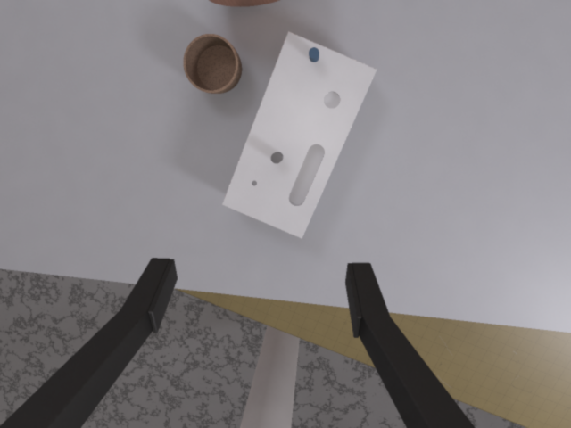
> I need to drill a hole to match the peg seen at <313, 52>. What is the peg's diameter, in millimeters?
Approx. 8 millimetres.
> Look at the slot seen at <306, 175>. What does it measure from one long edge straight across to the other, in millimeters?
Approx. 14 millimetres.
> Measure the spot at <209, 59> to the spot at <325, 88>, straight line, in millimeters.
Approx. 111 millimetres.
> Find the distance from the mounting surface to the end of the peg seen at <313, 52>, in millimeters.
Approx. 16 millimetres.
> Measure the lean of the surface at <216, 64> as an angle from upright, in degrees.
Approx. 90 deg.
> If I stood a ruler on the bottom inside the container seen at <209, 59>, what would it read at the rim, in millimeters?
Approx. 26 millimetres.
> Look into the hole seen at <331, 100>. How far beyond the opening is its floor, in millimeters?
Approx. 4 millimetres.
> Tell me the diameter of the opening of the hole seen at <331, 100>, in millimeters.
Approx. 13 millimetres.
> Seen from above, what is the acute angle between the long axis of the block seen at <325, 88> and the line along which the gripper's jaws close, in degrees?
Approx. 69 deg.
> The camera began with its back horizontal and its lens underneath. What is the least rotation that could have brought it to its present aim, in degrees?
Approx. 13 deg.
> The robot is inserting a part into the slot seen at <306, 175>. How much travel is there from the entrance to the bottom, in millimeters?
Approx. 9 millimetres.
